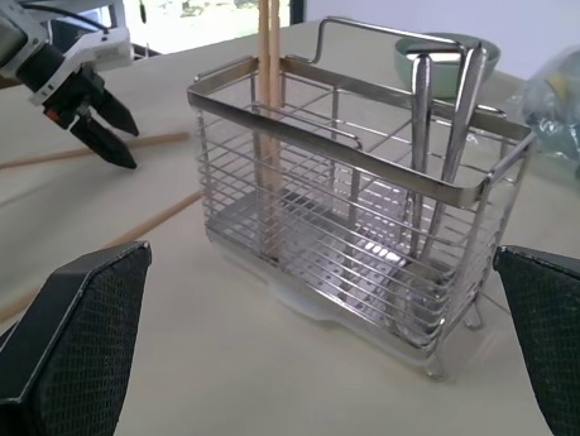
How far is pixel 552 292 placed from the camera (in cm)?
8.7

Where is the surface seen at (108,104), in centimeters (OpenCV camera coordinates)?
(-18.7, -11.7, 49.9)

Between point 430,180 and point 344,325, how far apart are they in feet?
0.473

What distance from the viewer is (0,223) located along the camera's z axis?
431 millimetres

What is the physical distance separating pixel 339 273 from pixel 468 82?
0.503ft

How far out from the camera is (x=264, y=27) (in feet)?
1.101

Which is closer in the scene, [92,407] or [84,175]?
[92,407]

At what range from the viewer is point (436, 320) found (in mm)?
308

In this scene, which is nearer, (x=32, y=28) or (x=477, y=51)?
(x=477, y=51)

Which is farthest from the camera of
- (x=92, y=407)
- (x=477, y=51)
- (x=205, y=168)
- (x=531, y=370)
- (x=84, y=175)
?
(x=84, y=175)

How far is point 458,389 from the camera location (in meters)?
0.305

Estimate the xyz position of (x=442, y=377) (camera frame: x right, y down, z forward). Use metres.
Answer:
(0.094, 0.099, 0.313)

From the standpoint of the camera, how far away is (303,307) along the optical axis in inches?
13.83

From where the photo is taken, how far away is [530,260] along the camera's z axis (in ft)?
0.307

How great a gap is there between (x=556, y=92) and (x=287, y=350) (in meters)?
0.401

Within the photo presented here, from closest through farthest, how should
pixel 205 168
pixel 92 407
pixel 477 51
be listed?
pixel 92 407
pixel 477 51
pixel 205 168

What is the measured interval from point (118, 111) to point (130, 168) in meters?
0.063

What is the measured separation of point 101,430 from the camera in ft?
0.232

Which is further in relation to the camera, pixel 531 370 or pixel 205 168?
pixel 205 168

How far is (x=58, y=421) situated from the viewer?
0.193ft

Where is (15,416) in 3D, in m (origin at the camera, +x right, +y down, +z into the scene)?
(-0.031, 0.023, 0.053)

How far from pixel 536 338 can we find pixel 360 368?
239 mm
